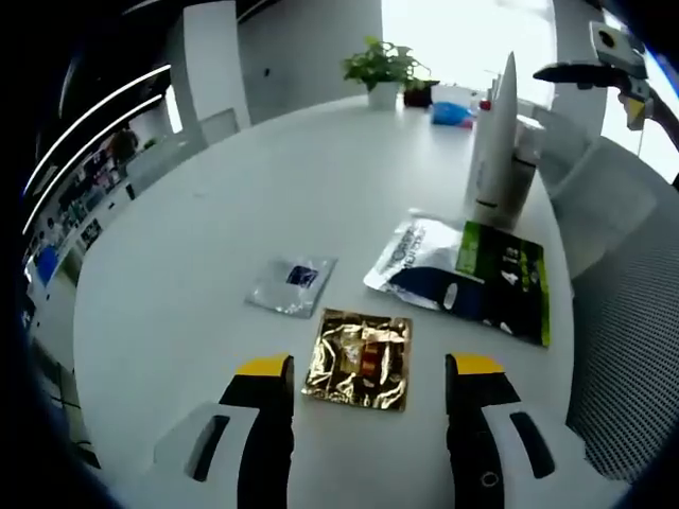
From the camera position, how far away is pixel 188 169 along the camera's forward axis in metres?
0.526

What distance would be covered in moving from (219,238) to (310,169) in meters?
0.186

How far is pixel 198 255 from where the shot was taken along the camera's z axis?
0.217 meters

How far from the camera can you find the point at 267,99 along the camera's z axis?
86.14 inches

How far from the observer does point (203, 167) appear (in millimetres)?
489

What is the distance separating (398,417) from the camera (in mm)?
106

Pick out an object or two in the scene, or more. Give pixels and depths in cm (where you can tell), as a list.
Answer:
- gold sachet (359, 361): 13.2 cm
- white round table (264, 179): 33.6 cm
- tube (494, 139): 14.2 cm
- small clear sachet (292, 284)
- potted plant (382, 66)

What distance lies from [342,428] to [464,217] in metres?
0.225

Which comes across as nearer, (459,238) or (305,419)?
(305,419)

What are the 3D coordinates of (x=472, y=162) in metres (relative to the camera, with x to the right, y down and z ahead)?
(0.125, -0.111, 0.215)

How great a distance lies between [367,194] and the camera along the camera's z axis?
269 millimetres

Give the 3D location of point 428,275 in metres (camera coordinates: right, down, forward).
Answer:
(0.052, 0.011, 0.172)

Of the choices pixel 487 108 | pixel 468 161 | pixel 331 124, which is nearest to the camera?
pixel 487 108

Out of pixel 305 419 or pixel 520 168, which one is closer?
pixel 305 419

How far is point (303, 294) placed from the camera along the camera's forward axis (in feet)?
0.560

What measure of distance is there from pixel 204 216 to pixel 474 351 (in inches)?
14.71

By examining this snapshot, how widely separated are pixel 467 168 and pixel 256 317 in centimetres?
36.3

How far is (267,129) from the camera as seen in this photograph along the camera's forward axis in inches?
27.21
